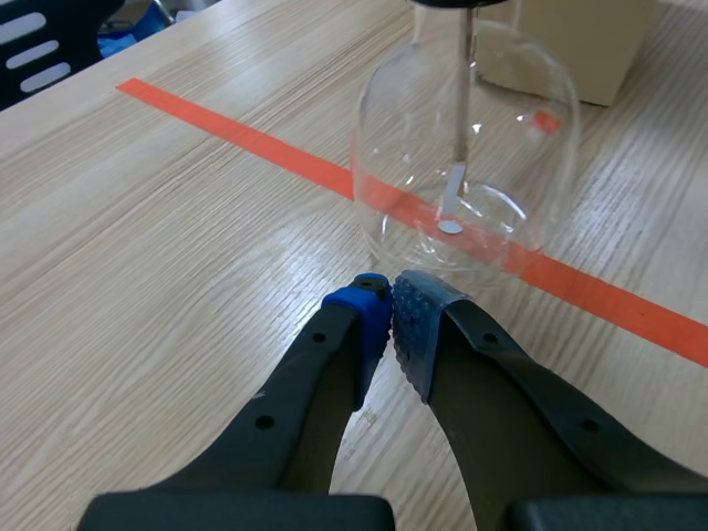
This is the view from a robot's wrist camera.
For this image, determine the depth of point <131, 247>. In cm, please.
24.9 centimetres
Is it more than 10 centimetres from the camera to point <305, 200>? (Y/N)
Y
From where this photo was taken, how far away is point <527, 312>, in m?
0.194 metres
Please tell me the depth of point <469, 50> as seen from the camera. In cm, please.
13.3 centimetres
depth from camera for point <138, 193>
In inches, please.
11.0 inches
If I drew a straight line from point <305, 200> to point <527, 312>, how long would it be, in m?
0.136 metres
